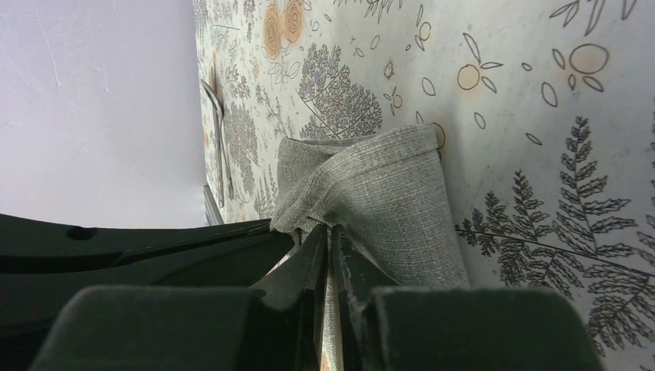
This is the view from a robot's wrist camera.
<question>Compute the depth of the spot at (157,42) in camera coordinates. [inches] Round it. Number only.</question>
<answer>22</answer>
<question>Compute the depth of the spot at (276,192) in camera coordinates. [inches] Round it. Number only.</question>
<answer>12</answer>
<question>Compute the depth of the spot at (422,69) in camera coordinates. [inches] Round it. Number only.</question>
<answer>5</answer>
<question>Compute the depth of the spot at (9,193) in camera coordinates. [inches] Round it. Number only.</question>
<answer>23</answer>
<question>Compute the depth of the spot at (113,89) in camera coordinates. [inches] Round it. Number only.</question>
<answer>23</answer>
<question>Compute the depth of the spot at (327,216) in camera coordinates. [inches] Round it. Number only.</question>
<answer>6</answer>
